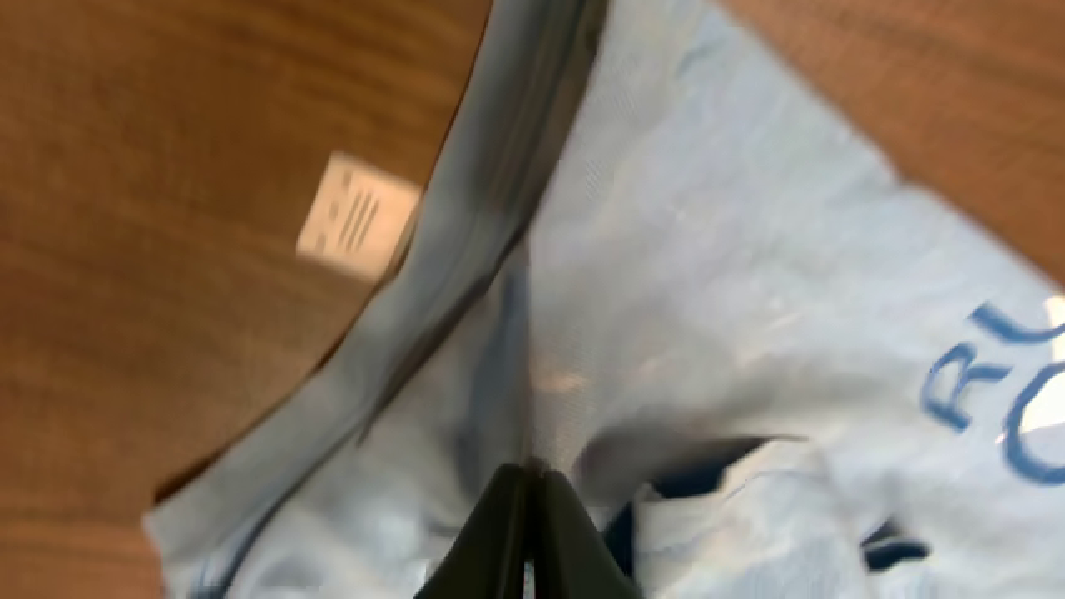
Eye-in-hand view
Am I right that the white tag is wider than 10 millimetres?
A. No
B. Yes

B

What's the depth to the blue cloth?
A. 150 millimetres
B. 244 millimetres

A

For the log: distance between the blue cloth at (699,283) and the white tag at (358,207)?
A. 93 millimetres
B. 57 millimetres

A

